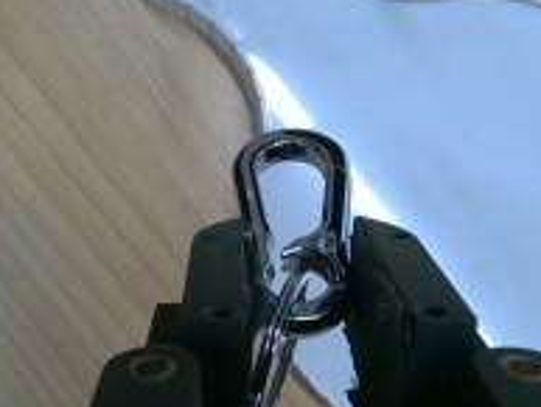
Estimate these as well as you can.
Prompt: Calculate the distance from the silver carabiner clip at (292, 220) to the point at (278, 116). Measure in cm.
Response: 3.7

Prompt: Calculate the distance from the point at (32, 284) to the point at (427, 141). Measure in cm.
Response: 15.0

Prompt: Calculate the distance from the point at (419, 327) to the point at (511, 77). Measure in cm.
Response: 17.7

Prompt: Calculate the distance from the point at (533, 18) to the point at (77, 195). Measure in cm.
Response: 17.7

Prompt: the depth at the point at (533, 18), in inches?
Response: 8.9

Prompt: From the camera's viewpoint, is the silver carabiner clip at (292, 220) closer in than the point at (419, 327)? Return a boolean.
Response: False

